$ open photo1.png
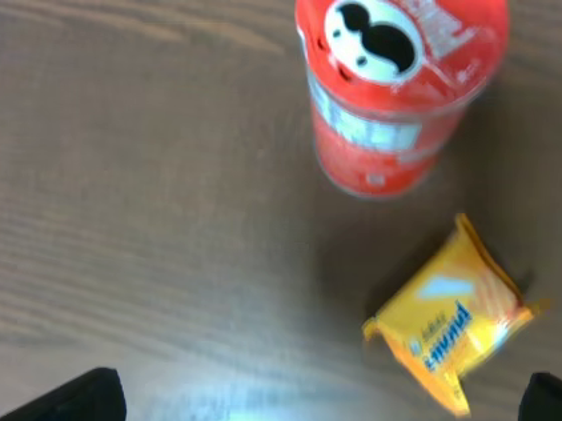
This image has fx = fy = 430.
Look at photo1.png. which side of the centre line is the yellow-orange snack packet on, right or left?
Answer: Right
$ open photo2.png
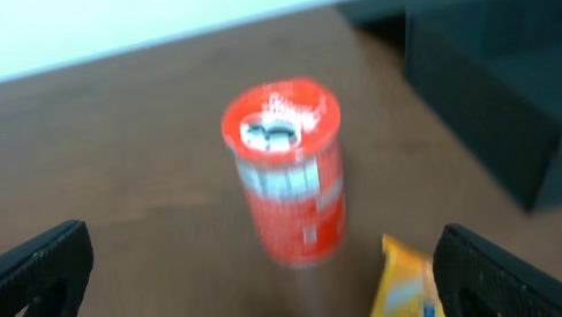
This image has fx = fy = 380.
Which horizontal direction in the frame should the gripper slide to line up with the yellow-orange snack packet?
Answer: Right
